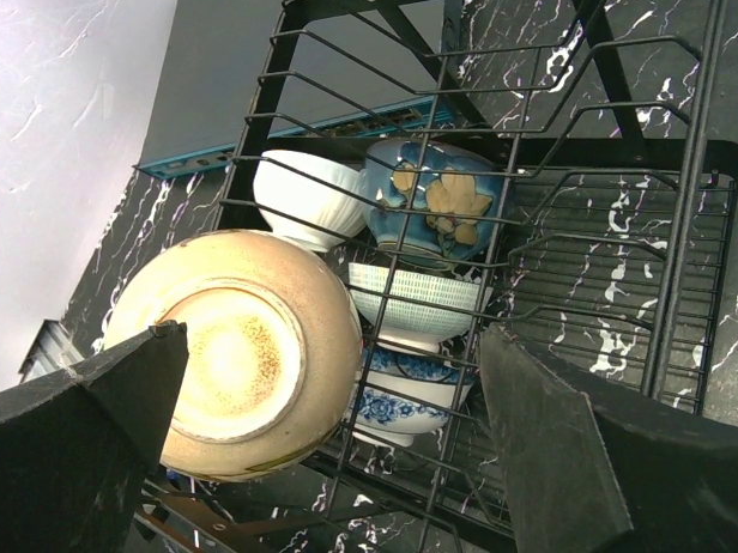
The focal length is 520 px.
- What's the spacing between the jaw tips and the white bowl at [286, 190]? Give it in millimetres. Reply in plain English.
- Roughly 303 mm.
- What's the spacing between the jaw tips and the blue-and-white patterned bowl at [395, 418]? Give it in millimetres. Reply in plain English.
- Roughly 214 mm.
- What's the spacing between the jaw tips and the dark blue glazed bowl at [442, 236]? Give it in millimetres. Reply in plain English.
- Roughly 232 mm.
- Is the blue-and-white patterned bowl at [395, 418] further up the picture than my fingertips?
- No.
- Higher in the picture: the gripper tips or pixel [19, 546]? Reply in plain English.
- The gripper tips are higher in the picture.
